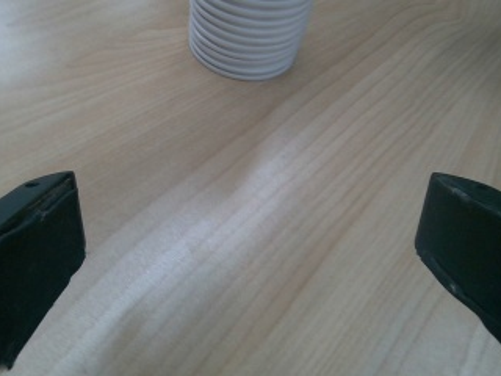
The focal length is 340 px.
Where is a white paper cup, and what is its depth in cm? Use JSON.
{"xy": [246, 32], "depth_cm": 18.6}
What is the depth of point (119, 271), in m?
0.141
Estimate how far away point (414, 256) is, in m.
0.161
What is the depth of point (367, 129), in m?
0.203
